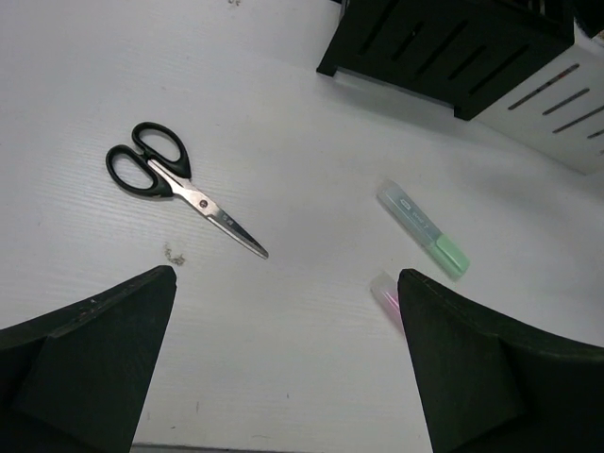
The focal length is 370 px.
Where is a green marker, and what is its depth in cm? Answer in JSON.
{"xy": [425, 231], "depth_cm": 35.7}
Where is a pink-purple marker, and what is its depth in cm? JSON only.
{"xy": [386, 292], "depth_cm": 34.2}
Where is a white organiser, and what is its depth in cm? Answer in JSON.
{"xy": [557, 104], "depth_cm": 36.8}
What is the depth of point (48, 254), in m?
0.279
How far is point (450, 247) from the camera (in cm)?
35.7
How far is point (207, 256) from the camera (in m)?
0.311
